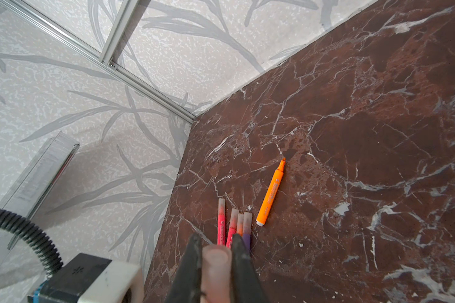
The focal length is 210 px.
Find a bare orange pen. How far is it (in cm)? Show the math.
Location: (270, 192)
Endpoints: (259, 225), (284, 158)
Span in pixels = √((284 − 259)² + (225 − 158)²) = 72 px
True span ≈ 12.2 cm
Depth = focal length × true span ÷ span in pixels = 210 × 12.2 ÷ 72 = 35.6 cm
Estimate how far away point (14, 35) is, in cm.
62.6
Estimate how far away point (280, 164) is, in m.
0.393
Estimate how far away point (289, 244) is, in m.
0.321
